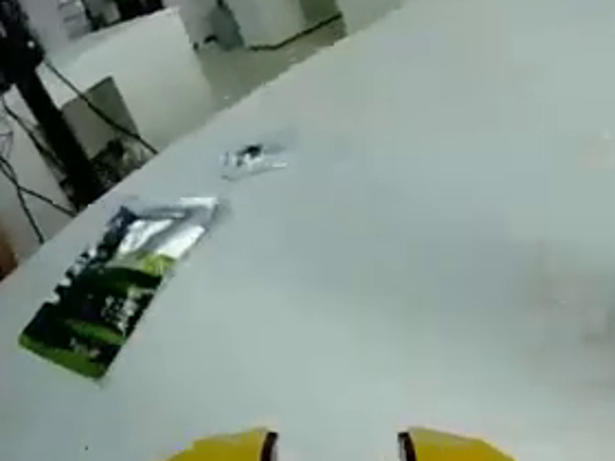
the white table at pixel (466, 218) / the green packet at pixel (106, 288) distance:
23 cm
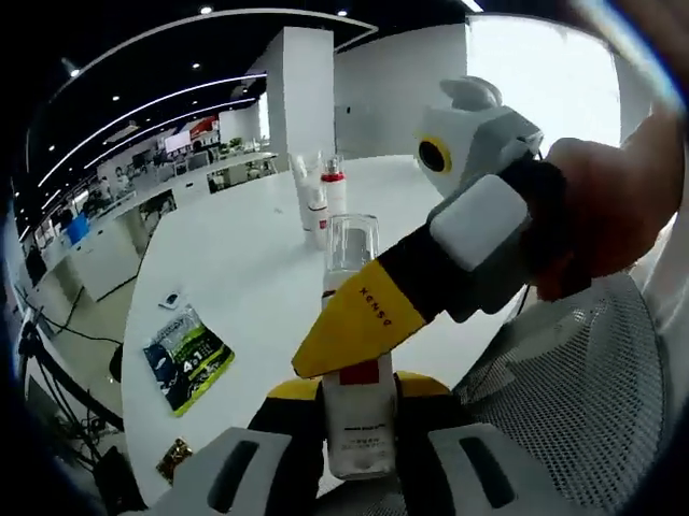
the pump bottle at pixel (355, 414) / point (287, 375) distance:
16 cm
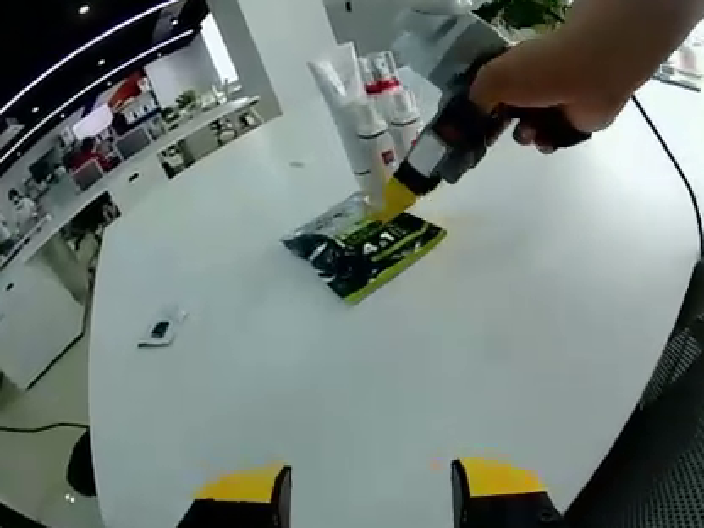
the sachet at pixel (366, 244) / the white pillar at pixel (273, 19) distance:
278 cm
